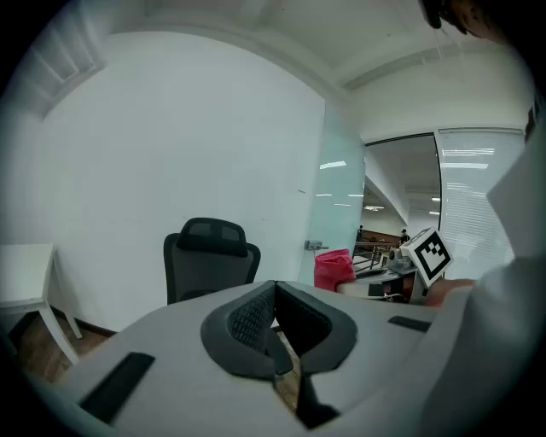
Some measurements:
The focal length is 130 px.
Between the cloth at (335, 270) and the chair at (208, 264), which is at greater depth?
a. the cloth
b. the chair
b.
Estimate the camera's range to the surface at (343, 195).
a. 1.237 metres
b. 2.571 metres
a.
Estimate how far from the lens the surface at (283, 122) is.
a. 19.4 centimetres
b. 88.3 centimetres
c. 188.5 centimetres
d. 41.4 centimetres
b.
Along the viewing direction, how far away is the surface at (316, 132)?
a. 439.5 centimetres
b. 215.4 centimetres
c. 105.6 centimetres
c.
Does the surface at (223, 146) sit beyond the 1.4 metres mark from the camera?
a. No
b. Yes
a.
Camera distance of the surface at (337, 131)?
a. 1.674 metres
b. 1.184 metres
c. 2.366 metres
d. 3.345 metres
b.
